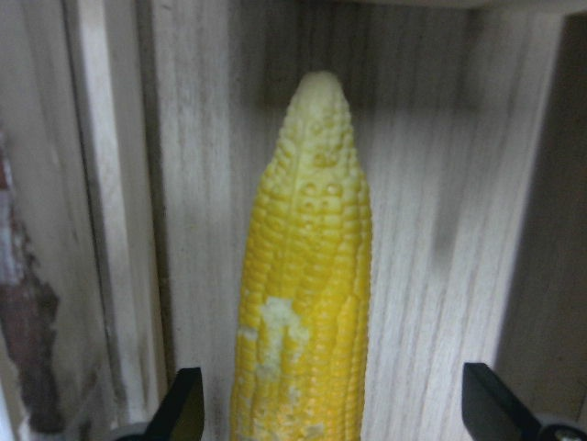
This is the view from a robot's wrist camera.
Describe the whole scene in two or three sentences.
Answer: A yellow ear of corn with a pale tip and some whitish patches lies against a light, grained wooden surface with raised edges around it. Two dark gripper fingers show at the bottom of the photo, one on each side of the corn. On the far left is a wooden edge with a dark reddish-brown, worn-looking patch.
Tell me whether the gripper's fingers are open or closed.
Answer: Open, spread wide apart
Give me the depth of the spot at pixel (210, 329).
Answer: I'd say 17.8 centimetres.
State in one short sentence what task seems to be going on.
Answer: The gripper seems to be either about to pick up an ear of corn from a wooden compartment or to have just placed it there.
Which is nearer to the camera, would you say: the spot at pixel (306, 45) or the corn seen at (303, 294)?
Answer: I'd say the corn seen at (303, 294).
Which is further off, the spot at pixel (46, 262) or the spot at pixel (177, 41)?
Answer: The farther one is the spot at pixel (177, 41).
